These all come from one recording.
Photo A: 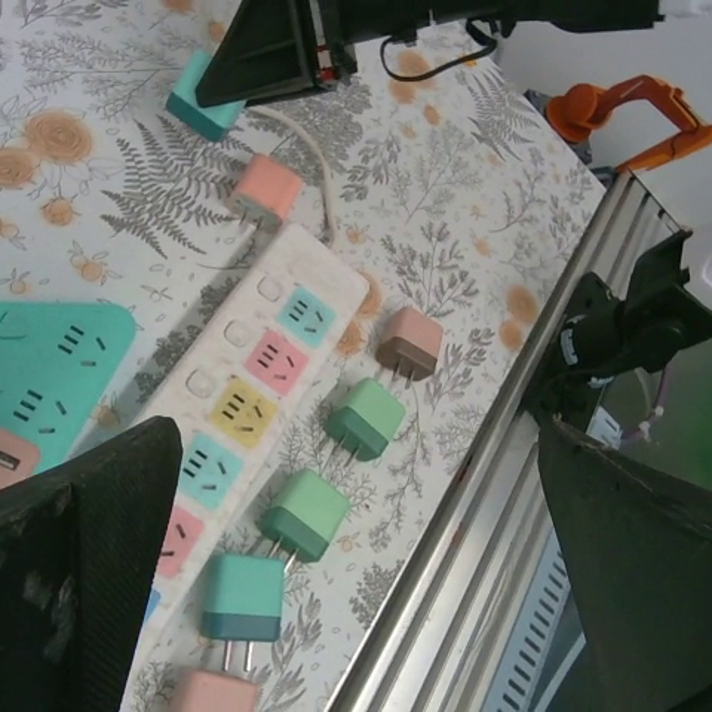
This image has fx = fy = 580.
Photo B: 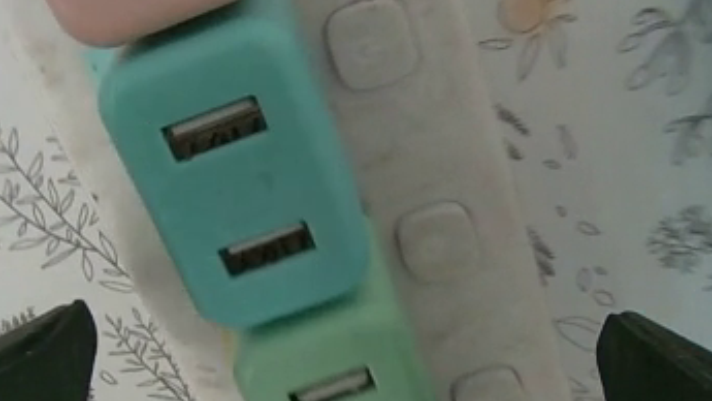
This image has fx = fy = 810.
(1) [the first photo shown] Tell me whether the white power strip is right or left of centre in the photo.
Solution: left
